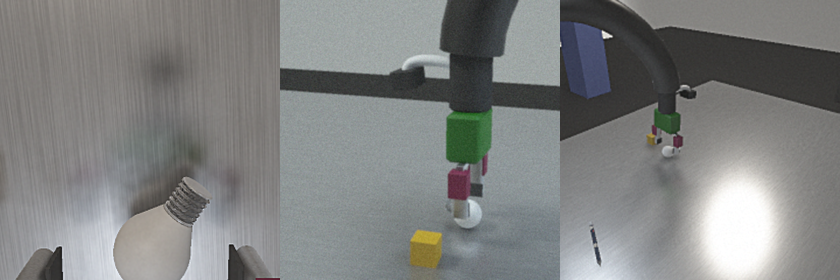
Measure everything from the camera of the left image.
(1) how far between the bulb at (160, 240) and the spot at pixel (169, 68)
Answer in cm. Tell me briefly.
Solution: Just about 8.1 cm.
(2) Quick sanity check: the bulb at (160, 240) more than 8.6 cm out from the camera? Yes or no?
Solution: yes
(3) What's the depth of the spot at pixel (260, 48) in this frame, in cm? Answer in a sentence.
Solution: I'd estimate 16.9 cm.
